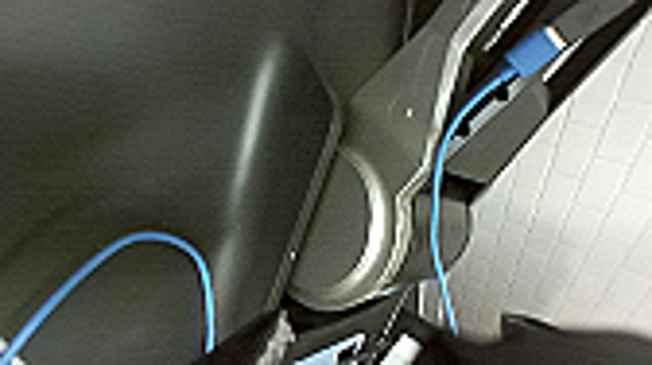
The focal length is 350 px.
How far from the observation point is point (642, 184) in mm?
811

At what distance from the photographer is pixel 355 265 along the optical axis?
0.729ft

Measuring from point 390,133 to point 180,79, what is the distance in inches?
4.98

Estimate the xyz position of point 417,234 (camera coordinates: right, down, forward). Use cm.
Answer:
(6.4, 2.8, 23.2)

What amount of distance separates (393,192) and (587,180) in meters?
0.93

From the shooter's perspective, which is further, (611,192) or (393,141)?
(611,192)

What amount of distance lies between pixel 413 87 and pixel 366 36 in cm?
14.5

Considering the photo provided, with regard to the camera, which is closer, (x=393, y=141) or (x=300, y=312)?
(x=393, y=141)

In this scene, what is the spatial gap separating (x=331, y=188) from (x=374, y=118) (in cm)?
5.4

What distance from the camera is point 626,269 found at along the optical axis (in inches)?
36.92

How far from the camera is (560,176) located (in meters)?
0.93

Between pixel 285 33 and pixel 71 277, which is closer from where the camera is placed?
pixel 71 277

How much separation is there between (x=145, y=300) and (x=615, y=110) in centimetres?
98.2

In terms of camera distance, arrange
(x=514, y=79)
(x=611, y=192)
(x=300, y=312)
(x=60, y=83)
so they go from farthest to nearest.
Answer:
(x=611, y=192), (x=300, y=312), (x=514, y=79), (x=60, y=83)

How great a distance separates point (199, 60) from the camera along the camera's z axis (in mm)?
193

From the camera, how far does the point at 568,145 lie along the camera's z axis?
872 millimetres

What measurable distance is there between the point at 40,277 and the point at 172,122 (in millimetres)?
97

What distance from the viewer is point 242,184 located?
0.763ft

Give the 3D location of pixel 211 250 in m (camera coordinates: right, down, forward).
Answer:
(-0.072, 0.038, 0.229)

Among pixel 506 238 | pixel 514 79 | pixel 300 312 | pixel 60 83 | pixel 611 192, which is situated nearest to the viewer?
pixel 60 83

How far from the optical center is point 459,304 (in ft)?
5.01

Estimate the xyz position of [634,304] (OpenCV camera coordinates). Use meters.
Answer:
(0.881, 0.317, 0.972)

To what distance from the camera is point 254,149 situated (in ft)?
0.76
